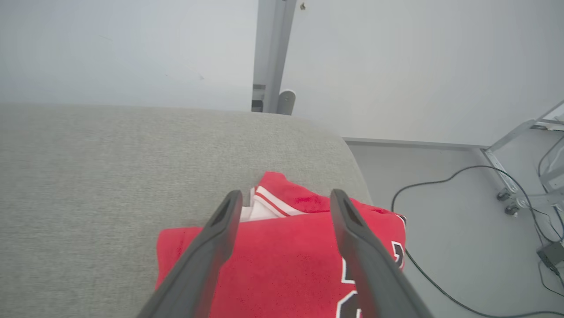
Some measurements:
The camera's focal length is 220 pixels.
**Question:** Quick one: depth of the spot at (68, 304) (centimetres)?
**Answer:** 17.4

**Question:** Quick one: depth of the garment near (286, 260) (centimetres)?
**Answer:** 18.9

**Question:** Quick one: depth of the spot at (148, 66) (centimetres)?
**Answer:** 44.9

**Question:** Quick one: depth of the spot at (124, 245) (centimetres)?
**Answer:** 21.1

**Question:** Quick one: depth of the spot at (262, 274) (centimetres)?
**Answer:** 18.2

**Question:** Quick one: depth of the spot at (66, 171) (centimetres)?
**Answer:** 24.5

